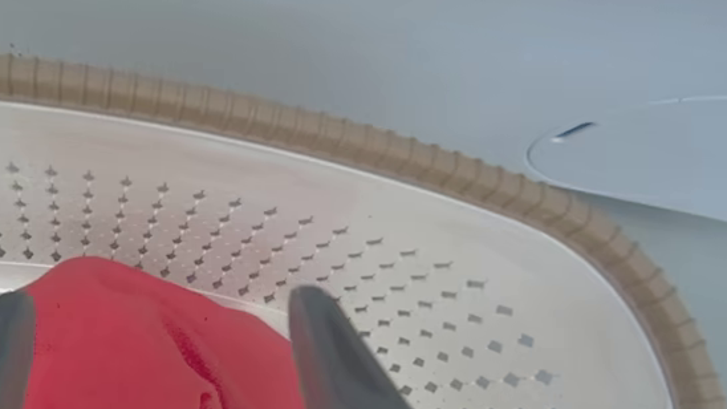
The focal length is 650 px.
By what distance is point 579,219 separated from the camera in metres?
0.213

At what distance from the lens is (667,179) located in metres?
0.354

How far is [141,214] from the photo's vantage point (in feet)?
0.786

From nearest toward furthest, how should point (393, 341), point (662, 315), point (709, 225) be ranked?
point (662, 315) → point (393, 341) → point (709, 225)

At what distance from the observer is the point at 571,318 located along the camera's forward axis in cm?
23.6

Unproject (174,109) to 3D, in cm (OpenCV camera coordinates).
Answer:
(-5.4, -2.8, 18.5)

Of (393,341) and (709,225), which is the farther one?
(709,225)

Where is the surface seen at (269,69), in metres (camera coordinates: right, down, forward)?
(-0.038, -0.055, 0.270)

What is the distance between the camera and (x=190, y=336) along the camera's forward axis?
23.2 cm

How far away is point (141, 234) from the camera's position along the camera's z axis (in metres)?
0.255

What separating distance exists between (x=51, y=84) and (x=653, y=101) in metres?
0.221

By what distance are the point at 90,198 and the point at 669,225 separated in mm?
329

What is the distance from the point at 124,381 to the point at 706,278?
34.0cm

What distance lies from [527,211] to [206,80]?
0.462 ft

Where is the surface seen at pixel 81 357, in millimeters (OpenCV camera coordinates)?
(-97, 54, 210)

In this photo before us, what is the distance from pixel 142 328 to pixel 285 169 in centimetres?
7.8

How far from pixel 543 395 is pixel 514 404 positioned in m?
0.014

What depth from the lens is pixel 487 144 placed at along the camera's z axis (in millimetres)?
325

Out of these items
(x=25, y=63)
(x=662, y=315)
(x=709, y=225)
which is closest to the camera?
(x=25, y=63)

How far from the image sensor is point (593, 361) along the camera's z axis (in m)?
0.235

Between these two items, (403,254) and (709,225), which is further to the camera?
(709,225)

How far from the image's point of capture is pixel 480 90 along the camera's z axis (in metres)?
0.281
